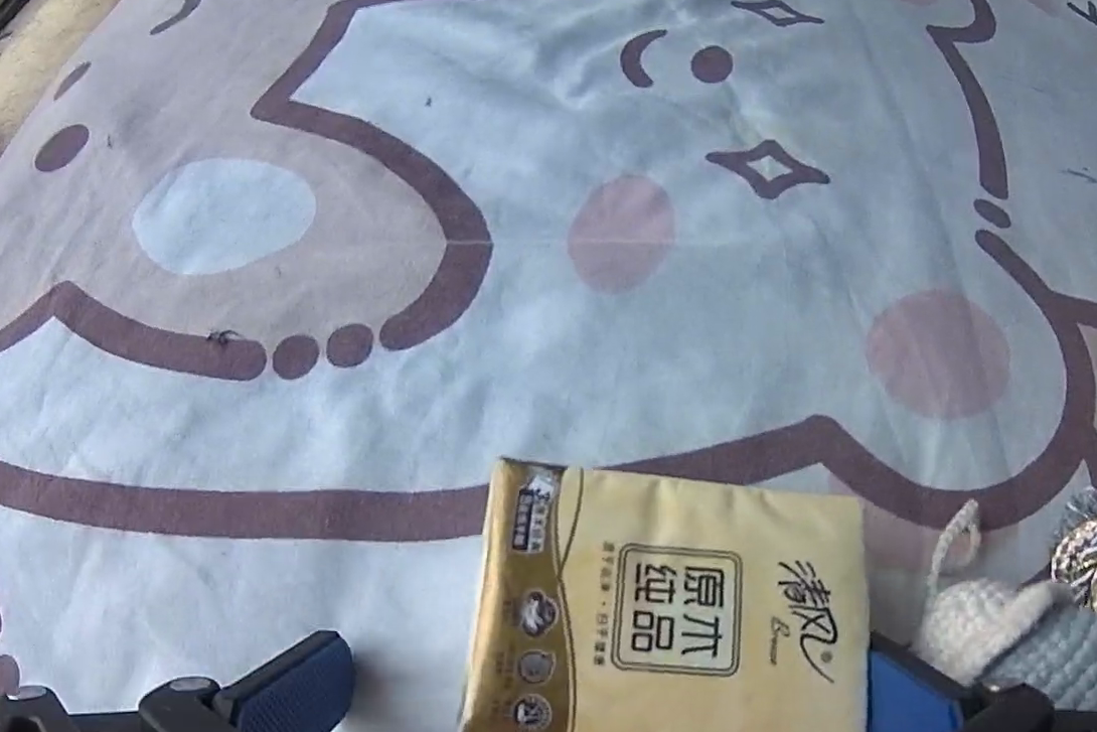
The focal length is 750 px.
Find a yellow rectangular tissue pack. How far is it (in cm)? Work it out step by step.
Position in the image: (675, 621)
Edges: (479, 601), (868, 642)
Span in pixels = √((868 − 479)² + (642 − 601)²) = 391 px
Real span ≈ 7.0 cm
Depth = focal length × real span / span in pixels = 750 × 7.0 / 391 = 13.4 cm
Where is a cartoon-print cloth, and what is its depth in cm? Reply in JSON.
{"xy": [446, 163], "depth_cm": 20.4}
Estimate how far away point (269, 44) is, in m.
0.23
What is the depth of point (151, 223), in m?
0.19
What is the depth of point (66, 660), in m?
0.14
